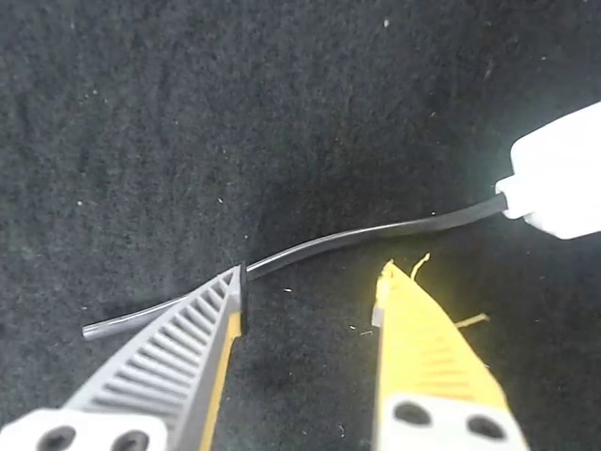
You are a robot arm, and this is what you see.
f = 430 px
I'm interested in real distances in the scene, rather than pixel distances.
As the crow flies, pixel 454,63 to pixel 516,300 is 0.080 m.
As the crow flies, pixel 57,369 to pixel 30,319 is 0.019 m.
As the crow flies, pixel 493,53 to pixel 517,235 is 0.057 m.
Pixel 454,63 is at a depth of 0.122 m.
The distance from the camera to pixel 516,300 is 0.143 m.
Pixel 517,235 has a depth from the camera of 0.137 m.
Relative to the camera, pixel 240,136 sits at a depth of 0.124 m.
